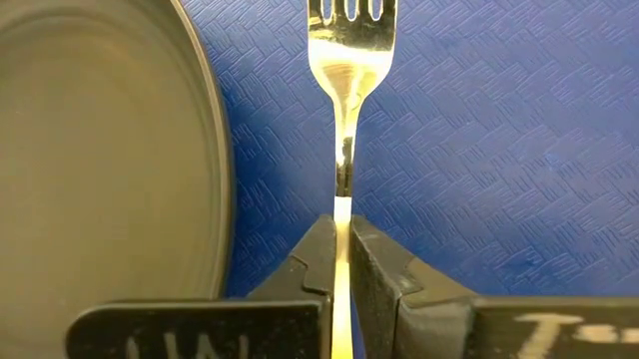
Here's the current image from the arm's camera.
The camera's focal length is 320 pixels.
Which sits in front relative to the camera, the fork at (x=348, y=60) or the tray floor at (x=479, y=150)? The fork.
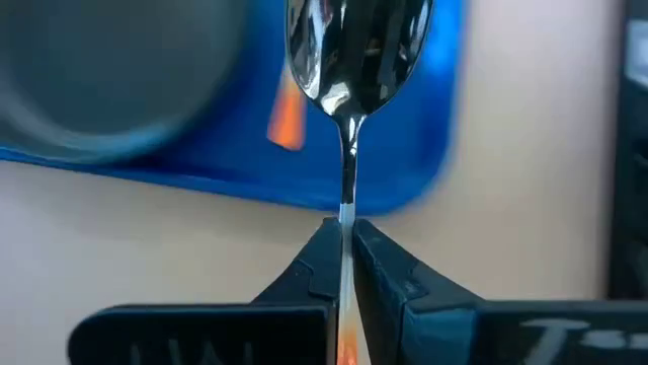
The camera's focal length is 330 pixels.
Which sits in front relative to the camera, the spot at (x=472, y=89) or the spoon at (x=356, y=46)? The spoon at (x=356, y=46).
